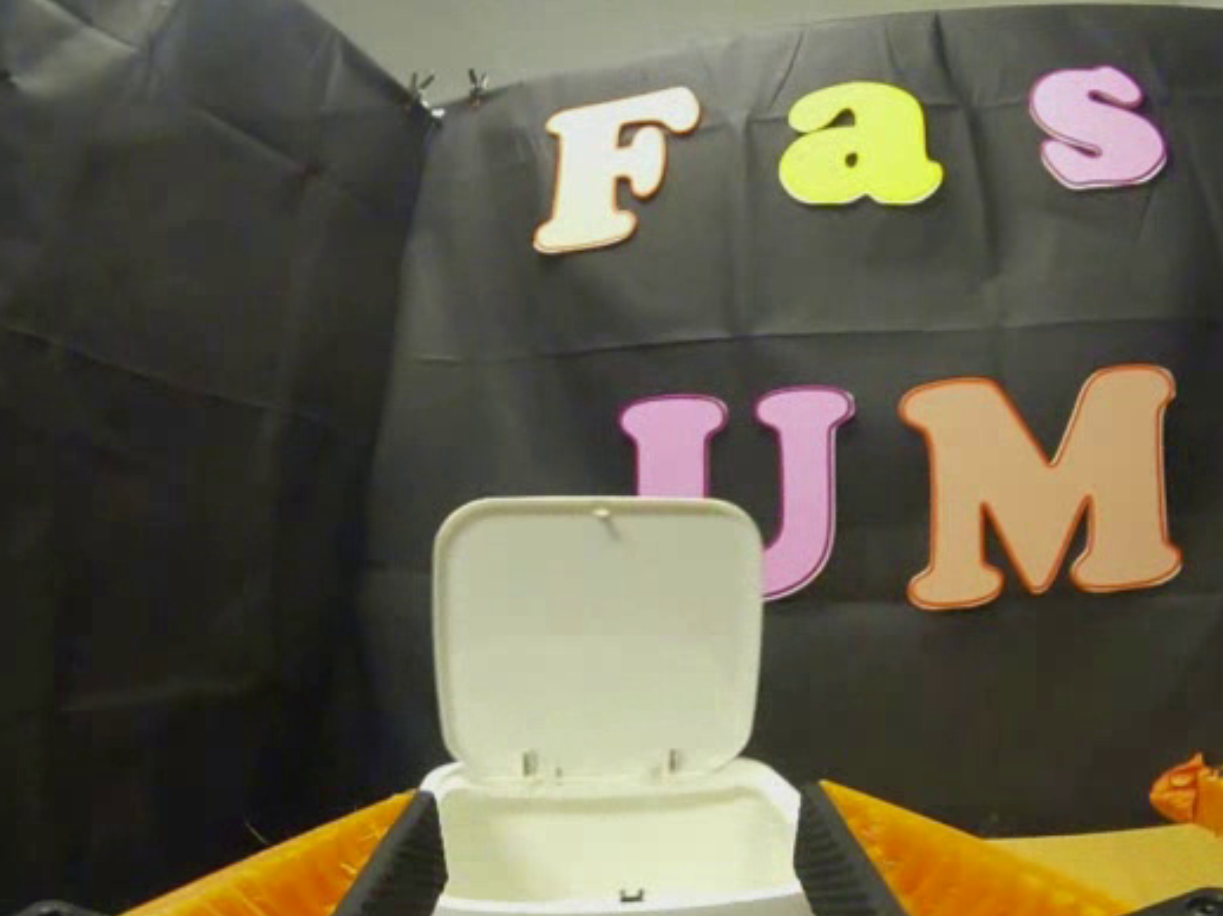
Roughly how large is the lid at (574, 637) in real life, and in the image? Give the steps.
Physical size ≈ 19.7 cm
Edges: (436, 641), (760, 633)
Size in the image = √((760 - 436)² + (641 - 633)²) = 324 px
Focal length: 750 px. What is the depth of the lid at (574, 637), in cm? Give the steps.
Depth = focal length × physical size / size in the image = 750 × 19.7 / 324 = 45.6 cm
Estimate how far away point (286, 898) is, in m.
0.089
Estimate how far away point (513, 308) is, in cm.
109.8
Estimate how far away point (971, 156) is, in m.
0.863
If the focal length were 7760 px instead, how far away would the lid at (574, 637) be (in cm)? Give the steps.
Depth = focal length × physical size / size in the image = 7760 × 19.7 / 324 = 471.8 cm
